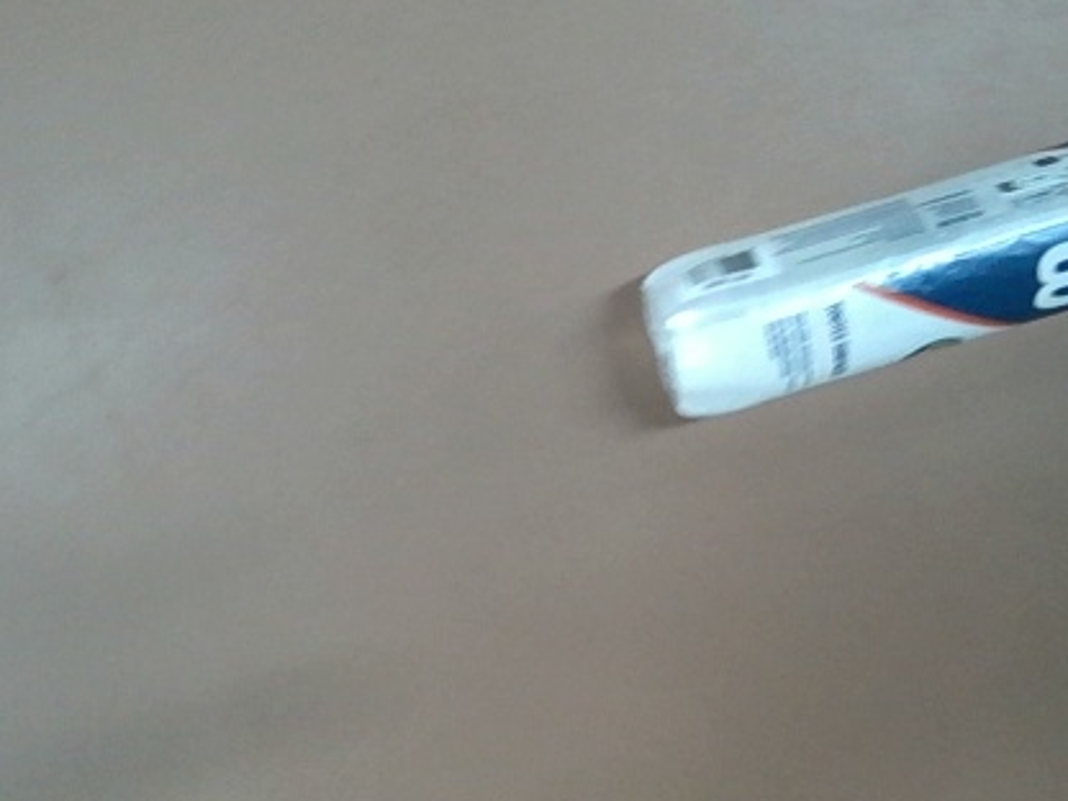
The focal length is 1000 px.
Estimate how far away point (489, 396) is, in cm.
50.4
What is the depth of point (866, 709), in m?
0.549
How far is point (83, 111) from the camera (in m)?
0.467
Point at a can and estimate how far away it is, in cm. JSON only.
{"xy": [899, 278], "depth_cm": 42.2}
